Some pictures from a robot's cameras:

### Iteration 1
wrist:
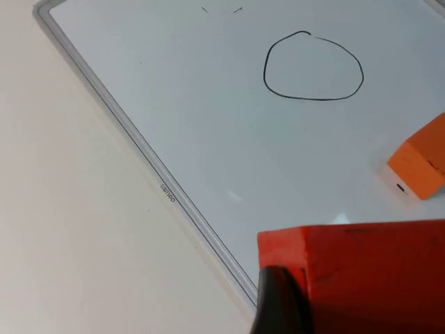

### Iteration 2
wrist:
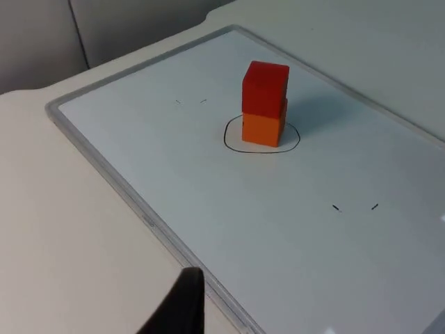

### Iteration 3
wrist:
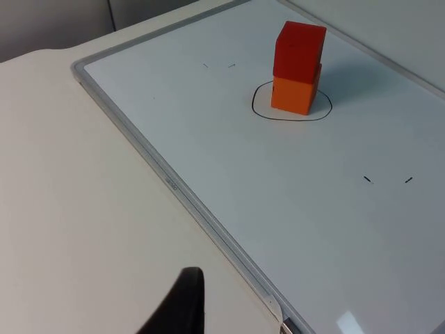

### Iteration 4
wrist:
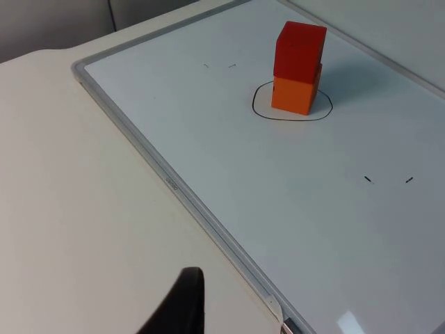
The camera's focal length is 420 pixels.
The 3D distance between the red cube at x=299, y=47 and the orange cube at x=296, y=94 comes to 6.5 centimetres.
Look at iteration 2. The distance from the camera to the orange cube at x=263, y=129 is 57.0 centimetres.
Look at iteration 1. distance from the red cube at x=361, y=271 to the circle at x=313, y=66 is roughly 40.0 centimetres
